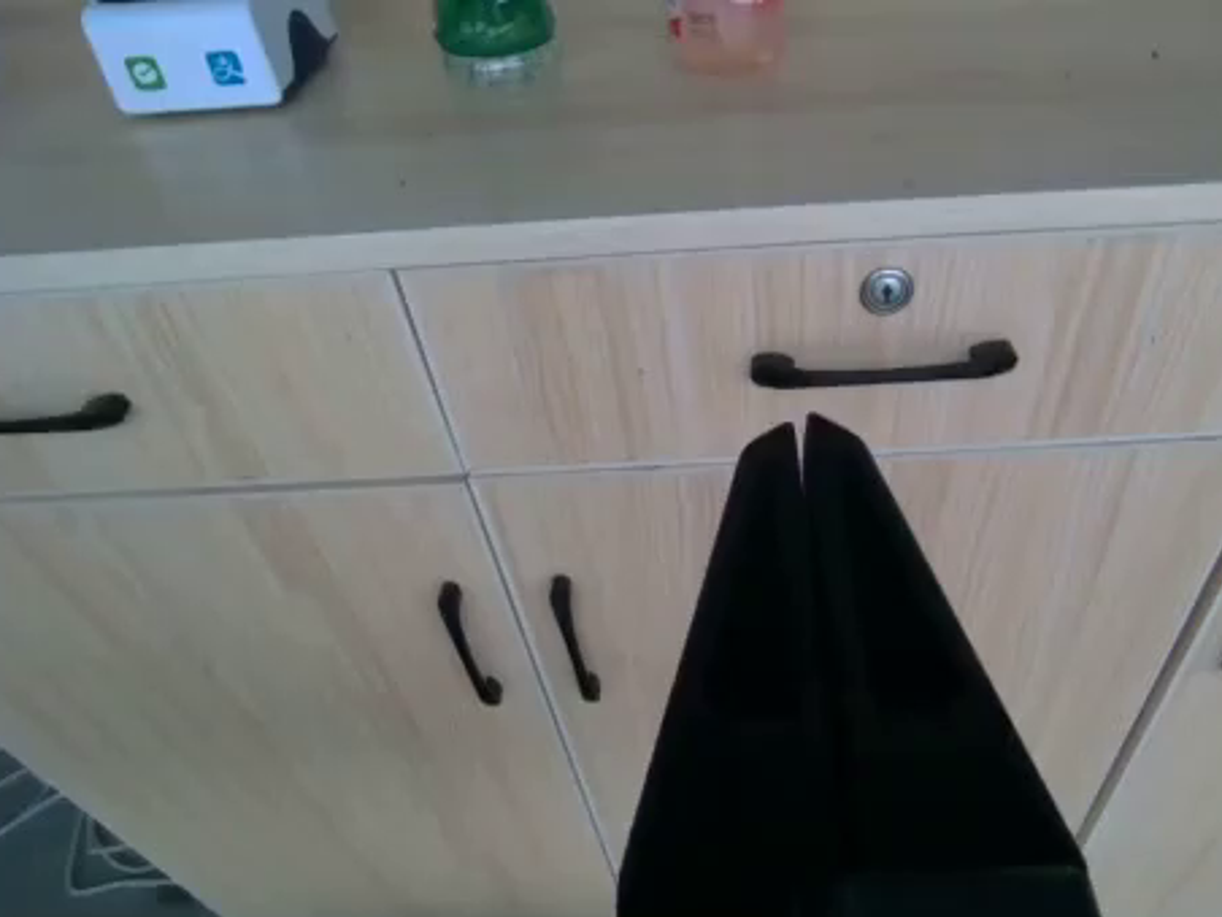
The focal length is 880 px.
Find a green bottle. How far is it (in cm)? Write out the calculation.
Pixel: (498, 39)
Edge pixels: (442, 43), (550, 43)
Span in pixels = 550 - 442 = 108 px
Real span ≈ 5.6 cm
Distance = focal length · real span / span in pixels = 880 · 5.6 / 108 = 45.6 cm
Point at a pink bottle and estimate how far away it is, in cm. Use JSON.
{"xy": [720, 50], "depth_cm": 45.5}
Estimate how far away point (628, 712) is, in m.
0.641
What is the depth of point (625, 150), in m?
0.397
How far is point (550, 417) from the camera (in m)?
0.423
